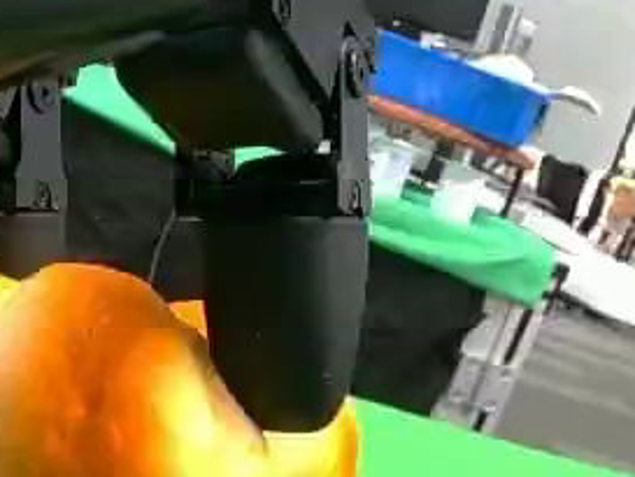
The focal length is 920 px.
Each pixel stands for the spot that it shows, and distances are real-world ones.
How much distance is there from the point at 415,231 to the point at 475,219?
10.5cm

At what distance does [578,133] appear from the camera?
131.4 centimetres

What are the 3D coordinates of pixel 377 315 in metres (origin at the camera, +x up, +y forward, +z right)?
(-0.084, 1.008, 0.064)

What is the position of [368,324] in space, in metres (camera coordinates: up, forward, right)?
(-0.094, 1.008, 0.054)

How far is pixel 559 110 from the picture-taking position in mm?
1295

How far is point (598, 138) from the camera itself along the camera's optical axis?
132.2 cm

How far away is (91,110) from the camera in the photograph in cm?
87.0

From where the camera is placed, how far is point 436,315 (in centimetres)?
102.4

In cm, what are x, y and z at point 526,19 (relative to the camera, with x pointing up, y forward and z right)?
(37.6, 161.5, 35.5)

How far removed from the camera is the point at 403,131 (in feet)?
3.572

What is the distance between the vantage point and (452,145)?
1.101m

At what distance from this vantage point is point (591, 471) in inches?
22.96

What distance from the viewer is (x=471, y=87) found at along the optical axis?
108.3 centimetres

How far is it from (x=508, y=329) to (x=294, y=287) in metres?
0.958
